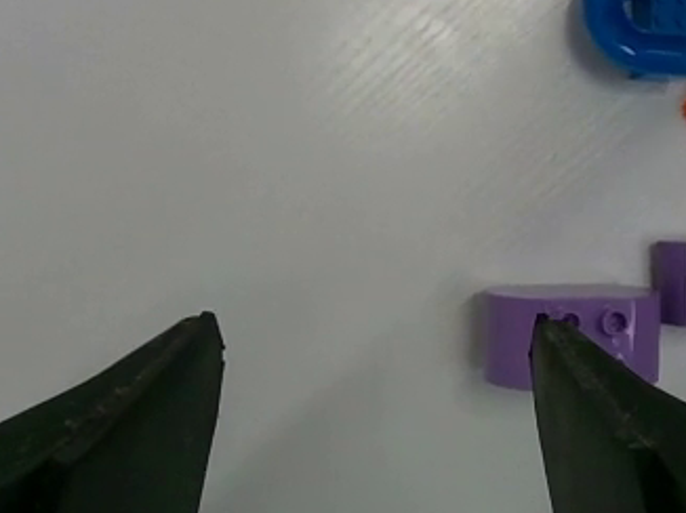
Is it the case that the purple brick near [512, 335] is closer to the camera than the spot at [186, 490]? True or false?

False.

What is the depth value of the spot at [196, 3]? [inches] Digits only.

11.6

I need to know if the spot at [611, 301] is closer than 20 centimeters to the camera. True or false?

False.

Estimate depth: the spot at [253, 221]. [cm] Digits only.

30.3

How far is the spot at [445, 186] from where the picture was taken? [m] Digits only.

0.303

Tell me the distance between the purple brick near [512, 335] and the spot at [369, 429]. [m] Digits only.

0.069

